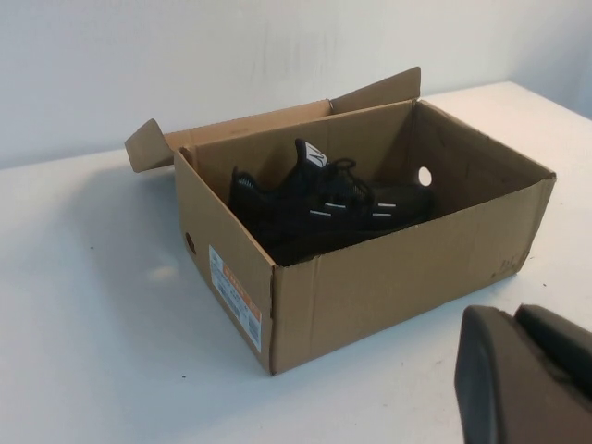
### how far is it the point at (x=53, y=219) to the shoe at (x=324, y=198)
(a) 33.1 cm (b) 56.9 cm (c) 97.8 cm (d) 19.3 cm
(a)

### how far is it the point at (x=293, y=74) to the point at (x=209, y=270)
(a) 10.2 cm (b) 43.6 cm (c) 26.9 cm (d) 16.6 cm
(b)

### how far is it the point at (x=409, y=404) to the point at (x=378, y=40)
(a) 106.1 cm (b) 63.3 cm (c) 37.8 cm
(b)

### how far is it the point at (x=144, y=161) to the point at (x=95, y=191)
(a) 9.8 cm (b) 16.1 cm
(a)

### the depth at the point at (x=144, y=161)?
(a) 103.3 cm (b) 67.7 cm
(b)

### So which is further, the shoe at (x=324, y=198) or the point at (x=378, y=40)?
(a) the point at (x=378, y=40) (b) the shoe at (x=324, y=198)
(a)

